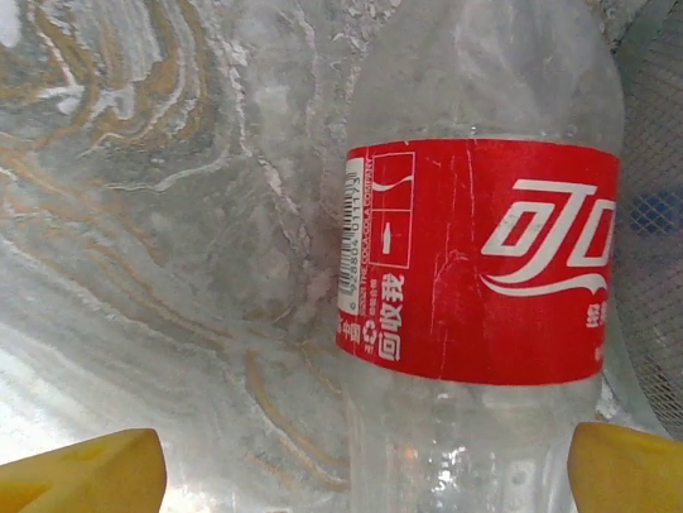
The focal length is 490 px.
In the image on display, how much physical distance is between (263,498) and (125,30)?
0.423 ft

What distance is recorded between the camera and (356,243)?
0.107 meters

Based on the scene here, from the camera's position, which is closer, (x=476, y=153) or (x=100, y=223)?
(x=476, y=153)

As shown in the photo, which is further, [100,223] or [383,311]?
[100,223]

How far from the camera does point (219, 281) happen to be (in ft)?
0.435

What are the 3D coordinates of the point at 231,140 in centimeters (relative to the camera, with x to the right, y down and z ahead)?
(-2.9, -3.0, 13.1)

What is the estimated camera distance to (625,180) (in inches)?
5.66

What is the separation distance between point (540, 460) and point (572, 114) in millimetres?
69

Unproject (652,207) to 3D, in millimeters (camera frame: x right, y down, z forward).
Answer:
(88, -14, 135)

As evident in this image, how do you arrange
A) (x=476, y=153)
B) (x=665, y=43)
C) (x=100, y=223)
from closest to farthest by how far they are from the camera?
(x=476, y=153)
(x=100, y=223)
(x=665, y=43)

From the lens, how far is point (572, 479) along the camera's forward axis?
0.300ft

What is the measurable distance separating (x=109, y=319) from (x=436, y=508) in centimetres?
9.0

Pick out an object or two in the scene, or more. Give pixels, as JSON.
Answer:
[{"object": "clear red-labelled plastic bottle", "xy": [475, 265]}]

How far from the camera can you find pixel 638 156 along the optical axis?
0.140 metres

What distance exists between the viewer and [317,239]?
140 mm

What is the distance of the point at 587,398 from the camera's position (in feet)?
0.330

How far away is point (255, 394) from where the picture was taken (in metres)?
0.138

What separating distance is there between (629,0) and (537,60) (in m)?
0.105
